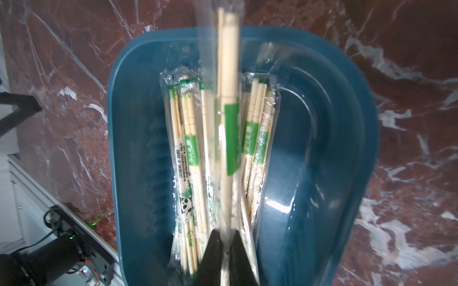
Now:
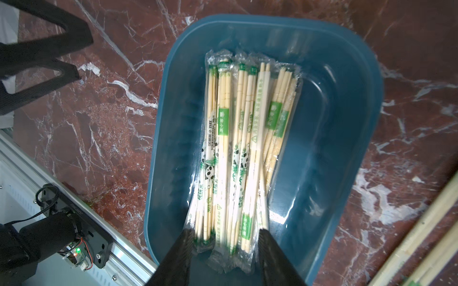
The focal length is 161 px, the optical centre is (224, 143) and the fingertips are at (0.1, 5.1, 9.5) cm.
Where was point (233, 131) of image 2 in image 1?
[204, 160]
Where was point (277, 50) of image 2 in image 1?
[245, 59]
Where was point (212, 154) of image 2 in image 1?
[186, 186]
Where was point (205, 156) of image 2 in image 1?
[179, 188]
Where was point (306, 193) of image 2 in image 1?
[298, 229]
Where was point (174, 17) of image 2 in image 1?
[134, 28]
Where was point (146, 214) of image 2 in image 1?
[119, 252]
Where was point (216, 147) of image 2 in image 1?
[190, 177]
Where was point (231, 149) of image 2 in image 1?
[205, 179]
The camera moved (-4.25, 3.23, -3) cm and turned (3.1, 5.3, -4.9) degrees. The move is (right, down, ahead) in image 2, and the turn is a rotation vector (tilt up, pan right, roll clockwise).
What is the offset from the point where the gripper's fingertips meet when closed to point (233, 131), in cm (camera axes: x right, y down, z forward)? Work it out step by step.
Match in image 1: (204, 160)
Lens distortion: small
Corrected for the turn = (204, 160) rotated by (-3.1, -5.3, 4.9) degrees = (187, 167)
Shift in x = 187 - 233 = -46 px
Pixels from centre = 187 - 224 = -37 px
Depth = (focal length × move right - pixels from centre × move ahead) / shift = (161 × (-4.25) - (-37) × (-3)) / (-46) = (-684.25 - 111) / (-46) = -795.25 / (-46) = 17.3 cm
Right of the camera = (x - centre x) × depth / focal length = (233 - 224) × 17.3 / 161 = 1.0 cm
Down from the camera = (y - centre y) × depth / focal length = (131 - 143) × 17.3 / 161 = -1.3 cm
Offset = (right, down, depth) - fingertips = (1.0, -1.3, 17.3) - (0.1, 5.1, 9.5) = (0.9, -6.4, 7.8) cm
Would the fingertips close on that exact spot? no
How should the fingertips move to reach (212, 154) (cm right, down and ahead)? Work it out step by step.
Match in image 1: (186, 186)
Lens distortion: small
Corrected for the turn = (186, 186) rotated by (-3.1, -5.3, 4.9) degrees = (165, 193)
Shift in x = 165 - 212 = -47 px
Pixels from centre = 165 - 224 = -59 px
Depth = (focal length × move right - pixels from centre × move ahead) / shift = (161 × (-4.25) - (-59) × (-3)) / (-47) = (-684.25 - 177) / (-47) = -861.25 / (-47) = 18.3 cm
Right of the camera = (x - centre x) × depth / focal length = (212 - 224) × 18.3 / 161 = -1.4 cm
Down from the camera = (y - centre y) × depth / focal length = (154 - 143) × 18.3 / 161 = 1.3 cm
Offset = (right, down, depth) - fingertips = (-1.4, 1.3, 18.3) - (0.1, 5.1, 9.5) = (-1.5, -3.8, 8.8) cm
Would the fingertips close on that exact spot? no
